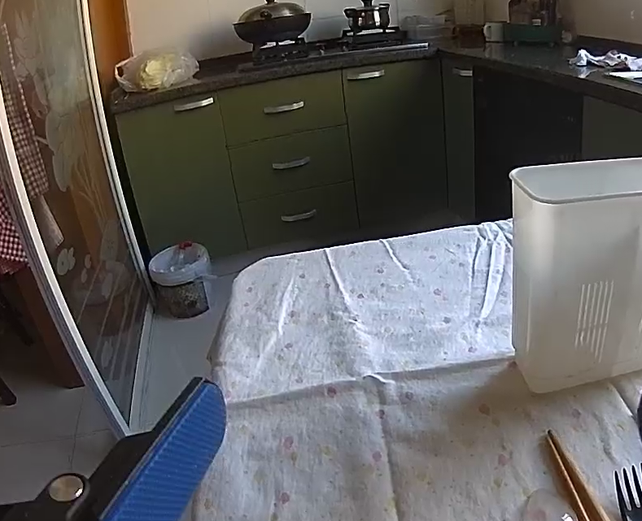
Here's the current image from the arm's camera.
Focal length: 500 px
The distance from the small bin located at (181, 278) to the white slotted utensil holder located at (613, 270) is 5.5 feet.
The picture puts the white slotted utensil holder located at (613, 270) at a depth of 0.9 feet.
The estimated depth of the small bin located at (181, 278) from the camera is 5.9 feet.
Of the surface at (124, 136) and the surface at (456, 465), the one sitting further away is the surface at (124, 136).
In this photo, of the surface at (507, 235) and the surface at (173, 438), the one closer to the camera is the surface at (173, 438).
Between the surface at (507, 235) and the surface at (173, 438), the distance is 1.7 feet.
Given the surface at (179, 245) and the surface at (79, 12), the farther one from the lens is the surface at (179, 245).
